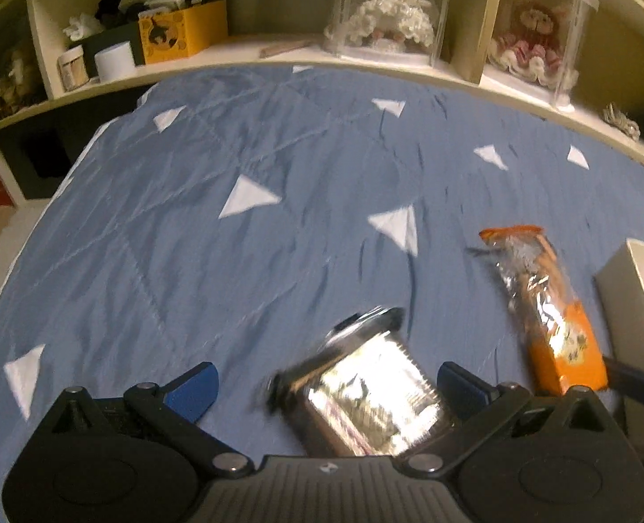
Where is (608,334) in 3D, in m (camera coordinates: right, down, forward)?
(0.221, 0.051, 0.179)

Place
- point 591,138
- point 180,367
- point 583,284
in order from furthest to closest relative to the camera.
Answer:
point 591,138, point 583,284, point 180,367

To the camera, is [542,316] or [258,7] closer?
[542,316]

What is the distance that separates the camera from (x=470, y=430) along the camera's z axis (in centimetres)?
6.8

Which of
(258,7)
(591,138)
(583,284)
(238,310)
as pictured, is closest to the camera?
(238,310)

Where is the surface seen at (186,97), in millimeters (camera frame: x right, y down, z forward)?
(-148, -182, 310)

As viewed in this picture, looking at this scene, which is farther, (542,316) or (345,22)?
(345,22)

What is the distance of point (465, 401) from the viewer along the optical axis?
107 mm

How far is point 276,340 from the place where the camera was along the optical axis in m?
0.161

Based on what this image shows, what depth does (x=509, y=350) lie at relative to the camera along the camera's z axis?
170 millimetres

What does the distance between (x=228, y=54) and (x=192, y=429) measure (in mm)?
523

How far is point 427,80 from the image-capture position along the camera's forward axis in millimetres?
376

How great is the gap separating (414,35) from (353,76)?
0.127m

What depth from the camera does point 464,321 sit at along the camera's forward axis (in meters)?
0.178

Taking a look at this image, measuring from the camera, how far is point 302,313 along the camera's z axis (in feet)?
0.560

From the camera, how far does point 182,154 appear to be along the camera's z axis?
24.3 cm

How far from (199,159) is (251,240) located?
97 millimetres

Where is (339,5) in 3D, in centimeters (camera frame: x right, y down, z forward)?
(2.2, -34.8, 34.8)

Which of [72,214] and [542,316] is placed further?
[72,214]

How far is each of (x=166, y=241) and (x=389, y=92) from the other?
0.915ft

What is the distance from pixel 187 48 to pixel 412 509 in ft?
1.939

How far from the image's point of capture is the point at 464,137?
28.9 cm

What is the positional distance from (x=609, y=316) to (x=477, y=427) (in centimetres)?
22.1
